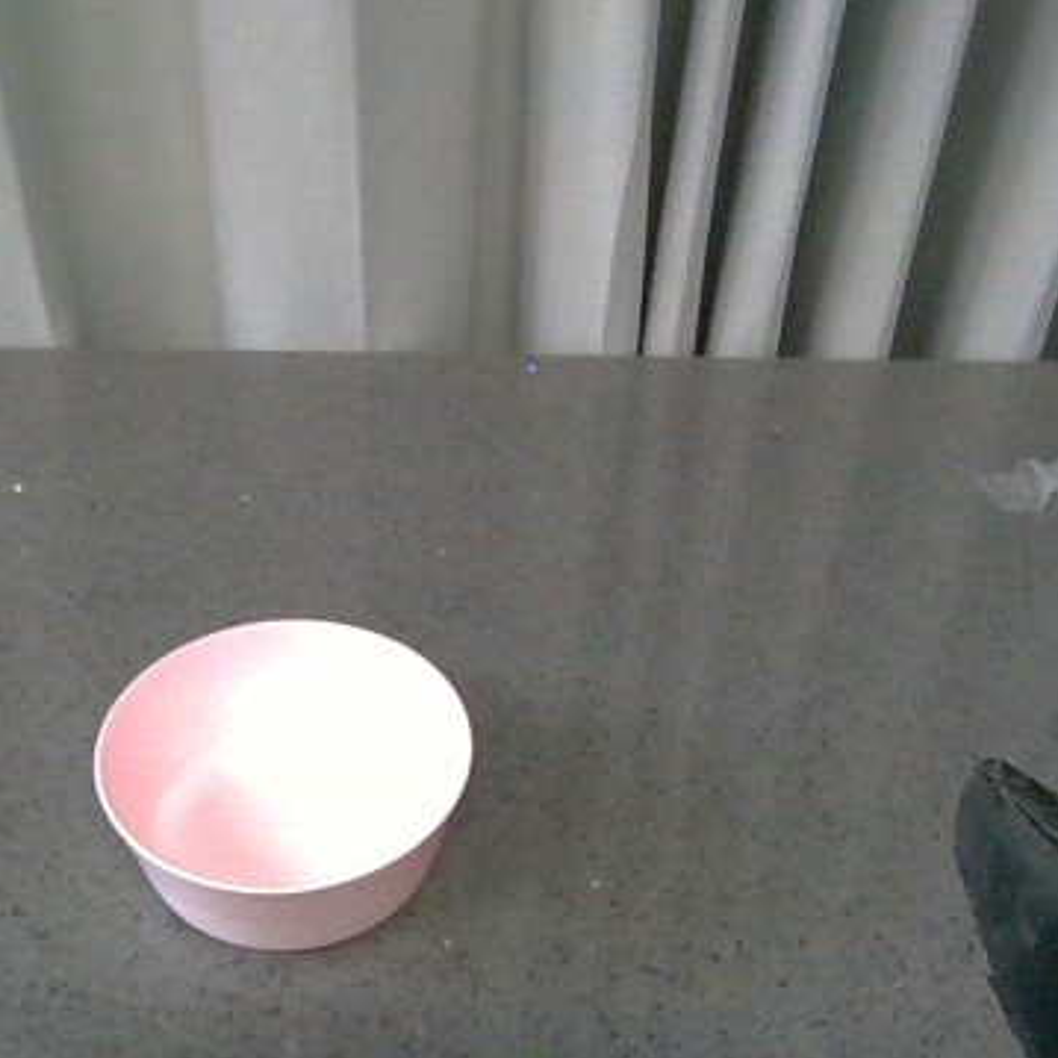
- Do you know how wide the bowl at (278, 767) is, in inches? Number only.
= 4.7
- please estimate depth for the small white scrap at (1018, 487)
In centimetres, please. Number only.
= 60.4
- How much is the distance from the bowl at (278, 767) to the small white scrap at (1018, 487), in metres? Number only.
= 0.422
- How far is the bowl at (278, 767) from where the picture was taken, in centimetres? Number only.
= 42.9
